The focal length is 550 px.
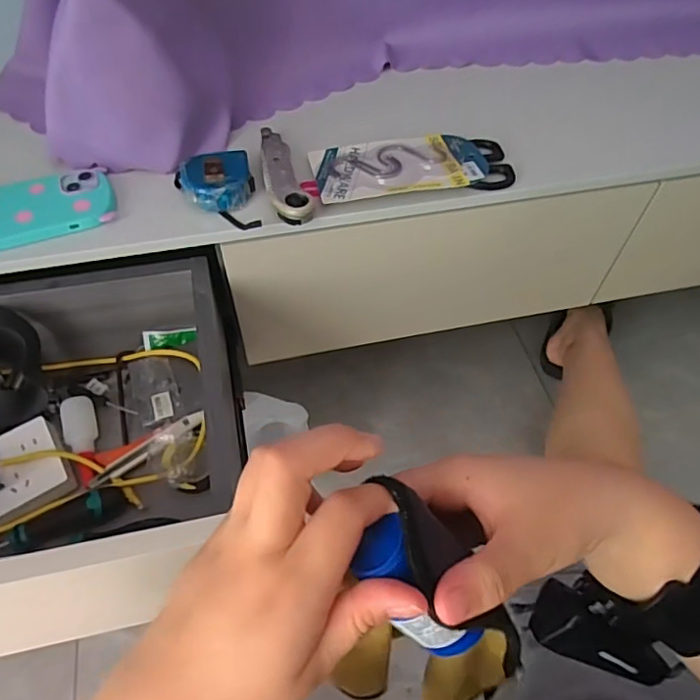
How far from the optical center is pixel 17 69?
2.164ft

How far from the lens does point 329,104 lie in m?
0.683

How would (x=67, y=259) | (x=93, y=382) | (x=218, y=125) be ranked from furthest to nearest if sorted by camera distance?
(x=93, y=382) → (x=218, y=125) → (x=67, y=259)

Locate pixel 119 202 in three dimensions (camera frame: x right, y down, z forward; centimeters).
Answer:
(-23.0, -14.7, 54.4)

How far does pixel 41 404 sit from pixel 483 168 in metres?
0.546

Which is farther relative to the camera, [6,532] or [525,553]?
[6,532]

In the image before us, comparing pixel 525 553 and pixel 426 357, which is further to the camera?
pixel 426 357

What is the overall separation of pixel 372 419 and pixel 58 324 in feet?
1.762

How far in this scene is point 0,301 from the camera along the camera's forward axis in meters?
0.568

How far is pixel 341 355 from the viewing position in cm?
98.9

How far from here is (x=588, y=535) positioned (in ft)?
0.799

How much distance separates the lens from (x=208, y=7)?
0.532 m

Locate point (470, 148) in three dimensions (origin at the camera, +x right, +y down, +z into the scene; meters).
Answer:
(0.130, -0.218, 0.592)

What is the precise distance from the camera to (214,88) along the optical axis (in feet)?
1.841

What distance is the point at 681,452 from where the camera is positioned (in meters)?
0.983

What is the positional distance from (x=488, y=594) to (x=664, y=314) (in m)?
1.248

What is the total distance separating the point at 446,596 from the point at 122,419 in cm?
50.7

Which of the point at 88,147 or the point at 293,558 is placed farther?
the point at 88,147

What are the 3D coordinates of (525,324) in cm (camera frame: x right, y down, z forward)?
(32.9, -4.9, 102.3)

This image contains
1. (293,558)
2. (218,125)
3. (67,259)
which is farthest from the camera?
(218,125)

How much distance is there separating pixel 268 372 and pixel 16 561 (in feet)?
1.456

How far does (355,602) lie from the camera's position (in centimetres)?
20.9

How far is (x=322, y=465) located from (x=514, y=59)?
2.344 ft
